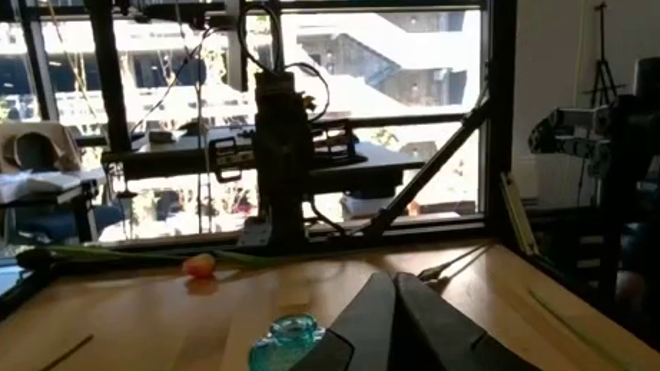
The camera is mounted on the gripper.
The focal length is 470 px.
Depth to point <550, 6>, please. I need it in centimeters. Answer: 277 centimeters
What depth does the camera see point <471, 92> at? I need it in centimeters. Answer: 319 centimeters
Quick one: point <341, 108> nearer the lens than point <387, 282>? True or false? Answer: false
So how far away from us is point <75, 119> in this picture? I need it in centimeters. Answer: 288 centimeters
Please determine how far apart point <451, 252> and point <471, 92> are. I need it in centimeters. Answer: 269 centimeters
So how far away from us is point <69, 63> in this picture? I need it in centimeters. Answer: 282 centimeters
